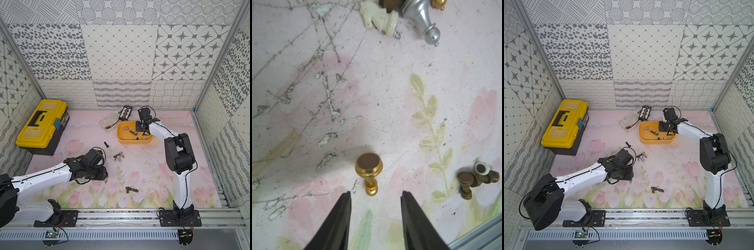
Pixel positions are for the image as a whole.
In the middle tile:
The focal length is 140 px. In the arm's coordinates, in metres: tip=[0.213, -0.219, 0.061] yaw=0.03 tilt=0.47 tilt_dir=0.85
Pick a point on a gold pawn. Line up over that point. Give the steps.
Gold pawn: pixel (369, 171)
Going straight down, the gripper lands at: (366, 180)
Offset right in the picture: about 0.002 m
Offset up in the picture: about 0.008 m
Picture right, in the arm's axes = (cos(yaw), sin(yaw)) = (cos(0.03), sin(0.03)) = (1.000, 0.030)
Picture up, in the arm's axes = (-sin(yaw), cos(yaw)) = (-0.030, 1.000)
Move = offset right * picture right + offset up * picture up = 0.002 * (1.000, 0.030) + 0.008 * (-0.030, 1.000) = (0.002, 0.008) m
New position = tip + move = (0.213, -0.219) + (0.002, 0.008) = (0.215, -0.211) m
Length of the move = sqrt(0.002^2 + 0.008^2) = 0.008 m
Lined up to begin with (within 0.02 m)? 0.008 < 0.02, so yes
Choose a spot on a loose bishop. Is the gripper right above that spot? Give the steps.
Loose bishop: pixel (423, 19)
Going straight down, the gripper lands at: (366, 180)
Offset right in the picture: about 0.051 m
Offset up in the picture: about 0.128 m
Picture right, in the arm's axes = (cos(yaw), sin(yaw)) = (cos(0.03), sin(0.03)) = (1.000, 0.030)
Picture up, in the arm's axes = (-sin(yaw), cos(yaw)) = (-0.030, 1.000)
Move = offset right * picture right + offset up * picture up = 0.051 * (1.000, 0.030) + 0.128 * (-0.030, 1.000) = (0.047, 0.130) m
New position = tip + move = (0.213, -0.219) + (0.047, 0.130) = (0.260, -0.089) m
Length of the move = sqrt(0.047^2 + 0.130^2) = 0.138 m
Lined up (within 0.02 m)? 0.138 >= 0.02, so no
